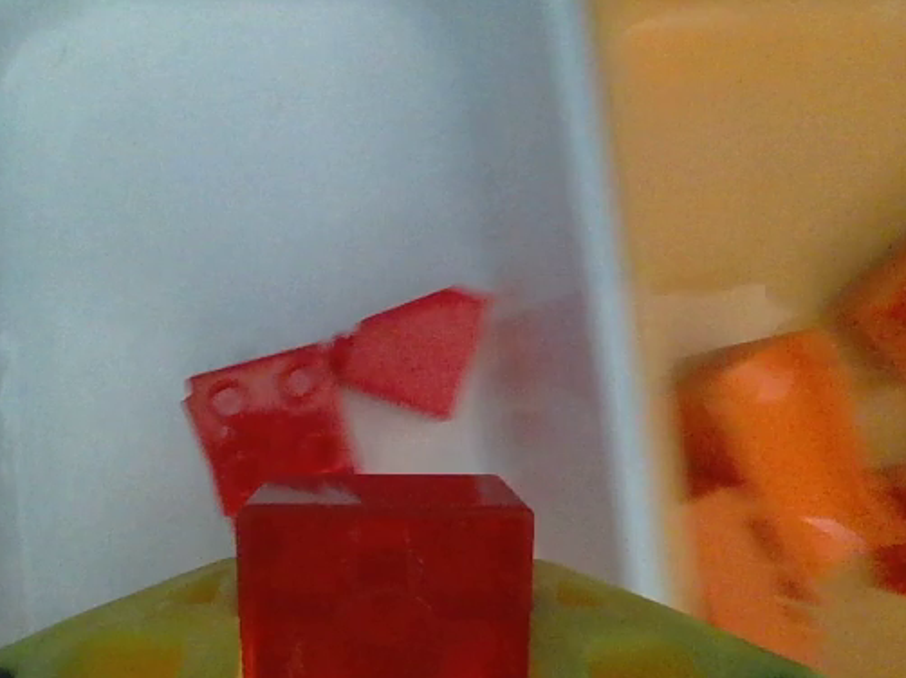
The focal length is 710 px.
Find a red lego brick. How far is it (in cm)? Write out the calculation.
Location: (385, 585)
Edges: (240, 625), (527, 625)
Size in pixels = 527 - 240 = 287 px
Actual size ≈ 2.9 cm
Depth = focal length * actual size / size in pixels = 710 * 2.9 / 287 = 7.2 cm
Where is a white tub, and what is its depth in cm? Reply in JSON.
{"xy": [125, 152], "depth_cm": 20.3}
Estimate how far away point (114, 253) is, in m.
0.200
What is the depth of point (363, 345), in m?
0.171
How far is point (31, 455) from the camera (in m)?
0.193
